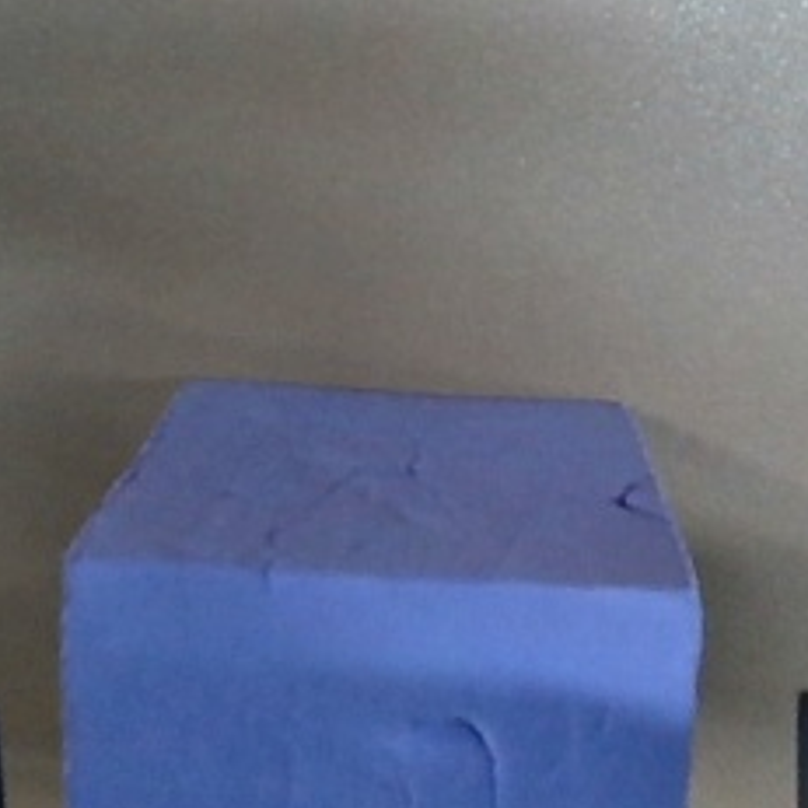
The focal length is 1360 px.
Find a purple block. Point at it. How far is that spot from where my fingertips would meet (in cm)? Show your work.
Where the fingertips would meet: at (401, 711), depth: about 16.4 cm
Purple block: at (386, 631), depth: about 12.1 cm
Forward = object depth - fingertip depth = 12.1 - 16.4 = -4.3 cm
Right of the fingertips: about 0.1 cm
Down from the fingertips: about -2.3 cm
Straight-line distance = sqrt(forward^2 + right^2 + down^2) = sqrt((-4.3)^2 + 0.1^2 + (-2.3)^2) = 4.9 cm
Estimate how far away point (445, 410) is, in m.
0.167
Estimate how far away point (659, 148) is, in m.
0.172
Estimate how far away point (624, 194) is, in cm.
17.3
